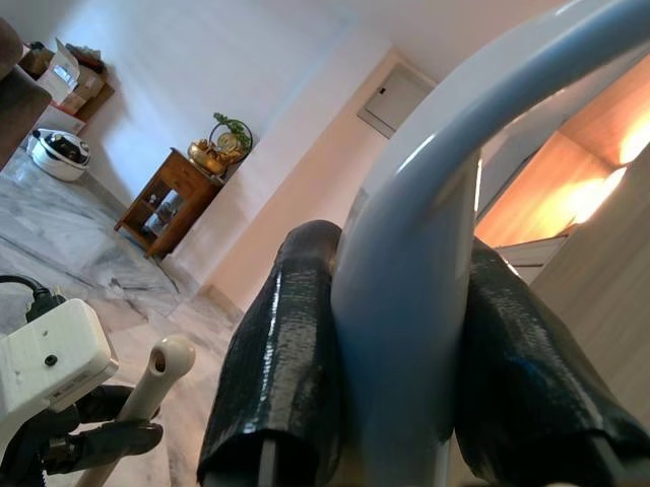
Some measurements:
1. Measure the straight-line distance from the spot at x=354, y=418 to the spot at x=397, y=438. Measure in inches.
0.3 inches
2. How far away from the viewer does the spot at x=397, y=438 sit in inches?
2.5 inches
3. Give the 3D distance separating the spot at x=89, y=343 and the spot at x=373, y=444. Measure in inches.
6.8 inches
4. The spot at x=89, y=343: how much farther than the spot at x=373, y=444 in inches?
5.0 inches
5. How much distance separates the camera from the spot at x=354, y=418 in inches?
2.5 inches
6. Is the spot at x=571, y=241 set back farther from the camera than the spot at x=459, y=73? Reply YES or NO.
YES
7. Depth reading at the spot at x=452, y=428 in inches?
2.7 inches
